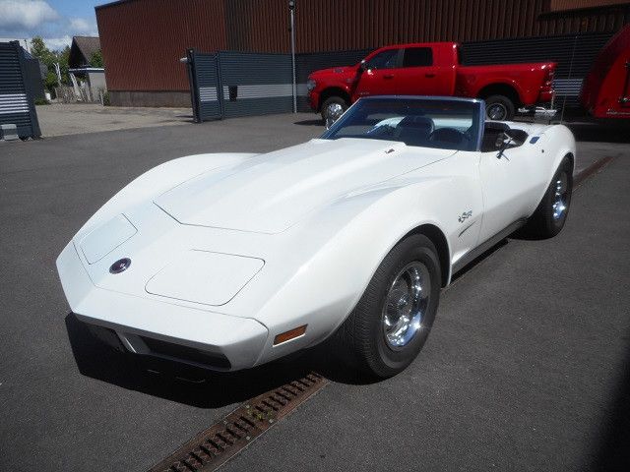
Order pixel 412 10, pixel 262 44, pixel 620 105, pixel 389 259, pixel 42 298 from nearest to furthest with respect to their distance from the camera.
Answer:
pixel 389 259 → pixel 42 298 → pixel 620 105 → pixel 412 10 → pixel 262 44

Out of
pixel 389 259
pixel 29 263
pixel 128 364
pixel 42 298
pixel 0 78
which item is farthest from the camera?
pixel 0 78

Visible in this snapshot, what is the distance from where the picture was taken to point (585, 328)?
9.34 ft

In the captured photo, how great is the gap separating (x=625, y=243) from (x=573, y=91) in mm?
11596

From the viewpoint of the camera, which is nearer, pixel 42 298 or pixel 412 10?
pixel 42 298

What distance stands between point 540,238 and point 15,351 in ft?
13.4

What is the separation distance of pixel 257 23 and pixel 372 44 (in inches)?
232

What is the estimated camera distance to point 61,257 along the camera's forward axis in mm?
2514

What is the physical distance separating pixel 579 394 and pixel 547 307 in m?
0.95

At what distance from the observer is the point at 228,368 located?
1832 millimetres

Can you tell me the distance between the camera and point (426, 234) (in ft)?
8.16

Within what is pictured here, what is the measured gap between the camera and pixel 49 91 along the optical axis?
45594mm

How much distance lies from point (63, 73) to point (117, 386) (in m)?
72.3

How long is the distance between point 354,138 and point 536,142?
56.2 inches

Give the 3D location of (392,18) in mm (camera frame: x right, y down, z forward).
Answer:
(2704, -7630, 17141)

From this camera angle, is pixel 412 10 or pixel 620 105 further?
pixel 412 10

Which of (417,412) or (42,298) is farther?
(42,298)

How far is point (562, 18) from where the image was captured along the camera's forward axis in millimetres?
13891

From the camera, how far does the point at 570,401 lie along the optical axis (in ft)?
7.25

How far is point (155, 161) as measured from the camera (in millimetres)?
8734

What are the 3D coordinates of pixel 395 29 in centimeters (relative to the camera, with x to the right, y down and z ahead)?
(281, -725, 1714)

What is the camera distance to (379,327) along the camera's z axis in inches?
85.6

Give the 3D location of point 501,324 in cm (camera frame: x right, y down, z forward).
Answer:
(111, 53, 291)
